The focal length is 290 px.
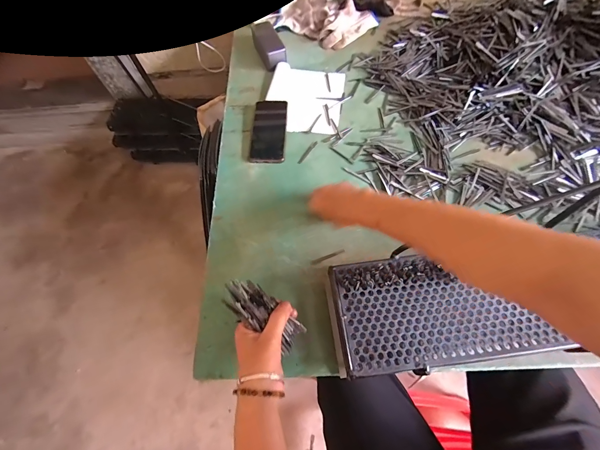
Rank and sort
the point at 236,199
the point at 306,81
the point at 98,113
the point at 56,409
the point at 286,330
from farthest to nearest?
the point at 98,113 → the point at 56,409 → the point at 306,81 → the point at 236,199 → the point at 286,330

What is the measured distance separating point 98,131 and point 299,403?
1727mm

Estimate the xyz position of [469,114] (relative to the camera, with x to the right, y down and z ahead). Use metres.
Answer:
(0.360, -0.235, 0.608)

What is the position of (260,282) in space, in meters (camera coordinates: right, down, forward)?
(-0.066, 0.096, 0.479)

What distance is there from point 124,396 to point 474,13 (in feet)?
5.000

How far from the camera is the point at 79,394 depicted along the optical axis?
2.997ft

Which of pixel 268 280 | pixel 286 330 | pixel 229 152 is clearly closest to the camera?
pixel 286 330

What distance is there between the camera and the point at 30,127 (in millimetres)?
1605

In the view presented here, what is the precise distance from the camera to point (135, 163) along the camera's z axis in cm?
145.0

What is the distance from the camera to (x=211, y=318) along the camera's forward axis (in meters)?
0.451

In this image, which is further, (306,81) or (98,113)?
(98,113)

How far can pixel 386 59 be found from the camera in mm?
708

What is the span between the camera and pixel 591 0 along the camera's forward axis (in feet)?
1.931

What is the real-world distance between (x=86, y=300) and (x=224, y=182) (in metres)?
0.949

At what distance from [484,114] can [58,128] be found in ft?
6.808

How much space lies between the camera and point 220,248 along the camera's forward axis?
50.2 cm

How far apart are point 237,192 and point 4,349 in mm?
1399

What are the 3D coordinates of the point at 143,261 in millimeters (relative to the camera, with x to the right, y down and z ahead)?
(-652, 150, 1189)

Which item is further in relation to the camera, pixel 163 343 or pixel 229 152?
pixel 163 343

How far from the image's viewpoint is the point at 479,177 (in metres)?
0.541

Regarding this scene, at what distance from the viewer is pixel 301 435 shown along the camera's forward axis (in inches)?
34.95

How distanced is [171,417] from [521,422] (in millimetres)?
928

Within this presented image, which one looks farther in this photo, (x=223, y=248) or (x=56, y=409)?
(x=56, y=409)
